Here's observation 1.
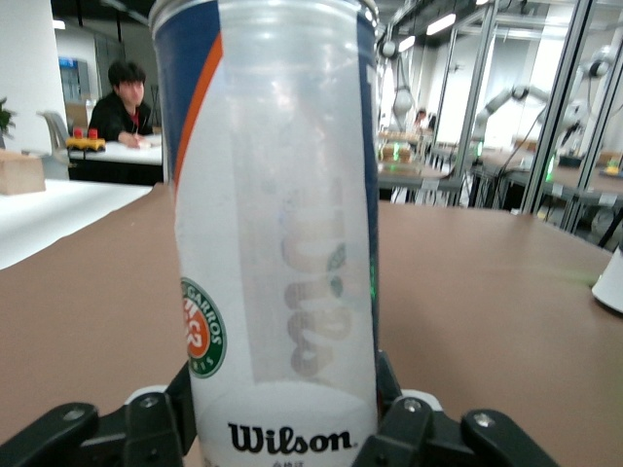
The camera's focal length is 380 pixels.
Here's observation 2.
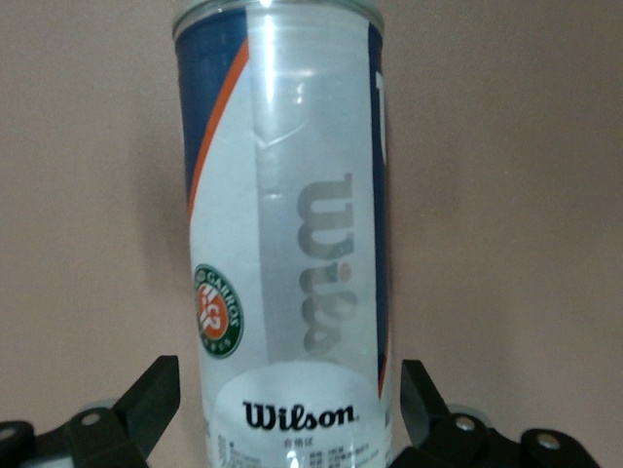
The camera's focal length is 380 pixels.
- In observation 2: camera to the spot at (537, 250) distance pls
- 184 mm
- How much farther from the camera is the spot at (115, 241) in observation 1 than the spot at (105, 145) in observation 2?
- 535 mm
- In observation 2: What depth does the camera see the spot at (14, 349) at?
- 191 mm
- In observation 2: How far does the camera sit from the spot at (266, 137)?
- 109 mm
